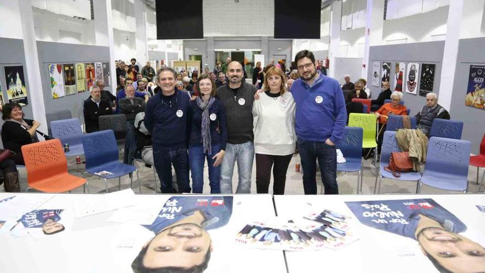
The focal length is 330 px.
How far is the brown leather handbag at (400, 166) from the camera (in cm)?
375.2
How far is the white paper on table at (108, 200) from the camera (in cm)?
214.5
